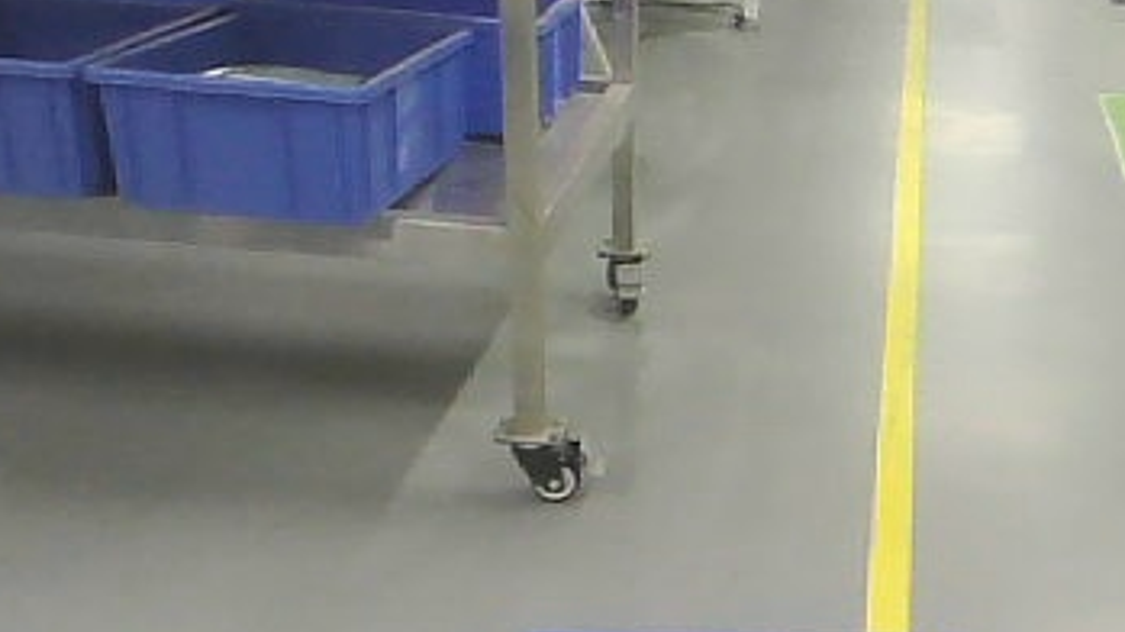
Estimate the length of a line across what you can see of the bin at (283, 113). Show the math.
Real size: about 47.6 cm
Edges: (106, 104), (463, 123)
Size in pixels = sqrt((463 - 106)^2 + (123 - 104)^2) = 358 px
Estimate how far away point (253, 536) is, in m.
2.117
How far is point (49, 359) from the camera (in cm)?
256.6
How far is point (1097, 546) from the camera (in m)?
2.162
